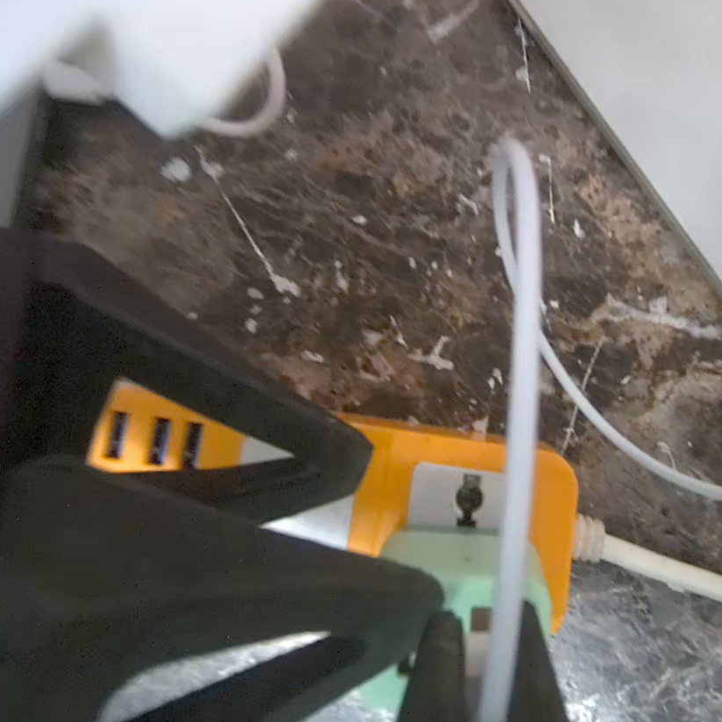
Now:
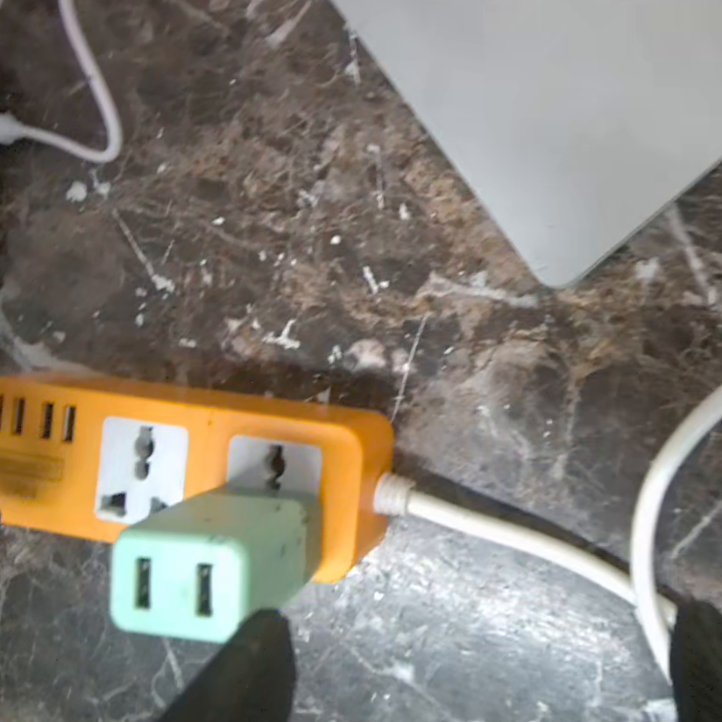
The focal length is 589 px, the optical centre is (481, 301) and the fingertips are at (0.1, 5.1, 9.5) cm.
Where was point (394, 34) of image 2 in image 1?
[586, 48]
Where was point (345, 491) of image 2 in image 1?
[559, 532]
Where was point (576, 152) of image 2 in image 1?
out of view
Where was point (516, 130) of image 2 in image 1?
[720, 158]
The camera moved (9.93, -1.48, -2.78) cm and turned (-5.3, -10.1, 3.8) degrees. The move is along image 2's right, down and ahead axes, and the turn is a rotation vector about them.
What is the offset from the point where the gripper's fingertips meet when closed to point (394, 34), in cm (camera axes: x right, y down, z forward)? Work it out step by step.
Match in image 1: (586, 48)
Lens distortion: small
Corrected for the turn = (586, 48) rotated by (5.3, 10.1, -3.8) degrees = (685, -44)
Disparity in x = 685 - 394 = 291 px
Pixels from centre = 685 - 481 = 204 px
Depth = (focal length × move right - pixels from centre × move ahead) / disparity = (589 × 9.93 - 204 × (-2.78)) / 291 = (5848.77 - (-567.12)) / 291 = 6415.89 / 291 = 22.0 cm
Right of the camera ≈ -3.3 cm
Down from the camera ≈ -9.3 cm
Offset = (right, down, depth) - fingertips = (-3.3, -9.3, 22.0) - (0.1, 5.1, 9.5) = (-3.4, -14.4, 12.5) cm
Would the fingertips close on that exact spot? no
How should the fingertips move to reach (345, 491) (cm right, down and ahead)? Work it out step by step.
Match in image 1: (559, 532)
Lens distortion: small
Corrected for the turn = (559, 532) rotated by (5.3, 10.1, -3.8) degrees = (678, 470)
Disparity in x = 678 - 345 = 333 px
Pixels from centre = 678 - 481 = 197 px
Depth = (focal length × move right - pixels from centre × move ahead) / disparity = (589 × 9.93 - 197 × (-2.78)) / 333 = (5848.77 - (-547.66)) / 333 = 6396.43 / 333 = 19.2 cm
Right of the camera ≈ -4.5 cm
Down from the camera ≈ 5.8 cm
Offset = (right, down, depth) - fingertips = (-4.5, 5.8, 19.2) - (0.1, 5.1, 9.5) = (-4.6, 0.7, 9.7) cm
Would the fingertips close on that exact spot? no
